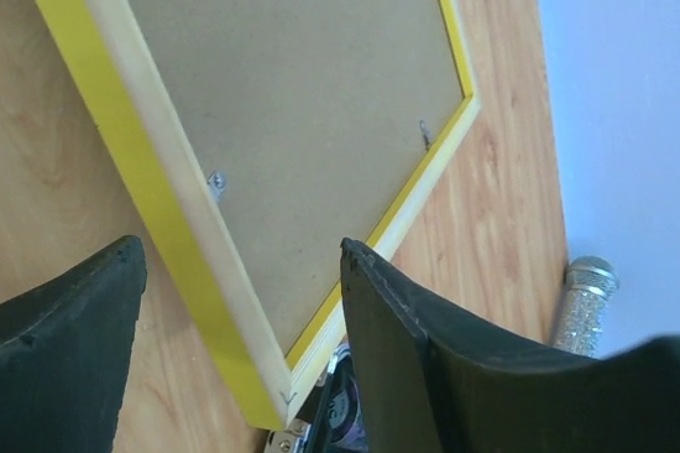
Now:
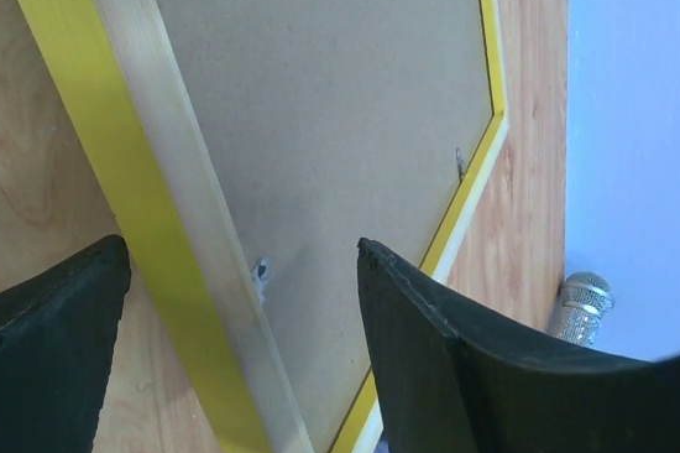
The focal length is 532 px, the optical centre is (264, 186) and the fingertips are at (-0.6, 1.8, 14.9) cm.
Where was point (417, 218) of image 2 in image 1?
[377, 171]
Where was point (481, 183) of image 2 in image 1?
[448, 151]
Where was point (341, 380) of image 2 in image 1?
[302, 288]
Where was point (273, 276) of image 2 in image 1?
[228, 188]
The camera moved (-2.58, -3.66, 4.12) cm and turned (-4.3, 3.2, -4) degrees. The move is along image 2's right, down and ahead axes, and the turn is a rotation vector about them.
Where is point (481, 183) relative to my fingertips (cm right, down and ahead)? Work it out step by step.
Match in image 1: (448, 151)
Lens distortion: small
Corrected for the turn = (448, 151) rotated by (4.3, -3.2, 4) degrees = (420, 123)
Parallax in x = 420 - 481 = -61 px
Pixels from centre = 420 - 264 = 156 px
Depth = (focal length * move right - pixels from centre * move ahead) / parallax = (532 * (-2.58) - 156 * 4.12) / (-61) = (-1372.56 - 642.72) / (-61) = -2015.28 / (-61) = 33.0 cm
Right of the camera = (x - centre x) * depth / focal length = (481 - 264) * 33.0 / 532 = 13.5 cm
Down from the camera = (y - centre y) * depth / focal length = (183 - 186) * 33.0 / 532 = -0.2 cm
Offset = (right, down, depth) - fingertips = (13.5, -0.2, 33.0) - (-0.6, 1.8, 14.9) = (14.1, -2.0, 18.1) cm
Would closing now pinch that exact spot? no
